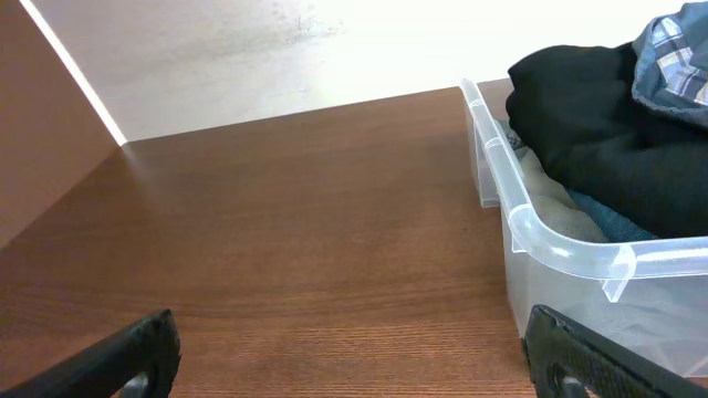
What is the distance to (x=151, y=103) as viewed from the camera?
0.648 metres

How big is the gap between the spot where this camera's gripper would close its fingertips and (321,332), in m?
0.200

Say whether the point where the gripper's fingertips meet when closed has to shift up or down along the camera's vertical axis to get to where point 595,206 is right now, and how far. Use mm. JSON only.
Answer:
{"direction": "up", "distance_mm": 30}

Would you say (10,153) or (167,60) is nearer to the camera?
(10,153)

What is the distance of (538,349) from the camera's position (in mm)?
89

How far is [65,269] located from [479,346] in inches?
18.11

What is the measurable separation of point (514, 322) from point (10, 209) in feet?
2.144

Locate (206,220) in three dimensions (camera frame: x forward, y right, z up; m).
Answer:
(0.436, -0.182, -0.025)

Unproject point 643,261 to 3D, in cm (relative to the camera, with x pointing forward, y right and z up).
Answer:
(11.9, 9.6, -2.0)

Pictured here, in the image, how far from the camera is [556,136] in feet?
0.837

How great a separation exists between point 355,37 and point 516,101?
338 millimetres

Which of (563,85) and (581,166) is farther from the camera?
(563,85)

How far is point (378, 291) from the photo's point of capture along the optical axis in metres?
0.300

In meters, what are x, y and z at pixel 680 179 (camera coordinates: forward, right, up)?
(0.178, 0.163, 0.010)

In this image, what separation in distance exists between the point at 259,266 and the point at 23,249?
1.209ft

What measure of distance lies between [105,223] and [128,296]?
17.6 cm

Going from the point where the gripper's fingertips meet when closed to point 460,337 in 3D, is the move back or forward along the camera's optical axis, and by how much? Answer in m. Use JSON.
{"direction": "forward", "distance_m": 0.159}

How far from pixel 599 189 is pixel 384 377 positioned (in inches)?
7.19

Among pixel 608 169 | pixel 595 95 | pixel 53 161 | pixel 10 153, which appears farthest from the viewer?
pixel 53 161

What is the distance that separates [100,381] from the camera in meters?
0.067

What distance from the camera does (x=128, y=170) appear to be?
0.601m

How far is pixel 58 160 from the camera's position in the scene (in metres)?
0.577

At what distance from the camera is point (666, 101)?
8.54 inches

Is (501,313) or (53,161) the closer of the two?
(501,313)

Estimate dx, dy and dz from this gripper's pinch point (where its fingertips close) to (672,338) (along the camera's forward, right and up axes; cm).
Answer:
(7.0, 14.8, -3.1)

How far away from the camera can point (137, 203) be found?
50.6cm

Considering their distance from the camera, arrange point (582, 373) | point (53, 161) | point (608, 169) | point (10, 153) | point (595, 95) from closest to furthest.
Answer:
1. point (582, 373)
2. point (608, 169)
3. point (595, 95)
4. point (10, 153)
5. point (53, 161)
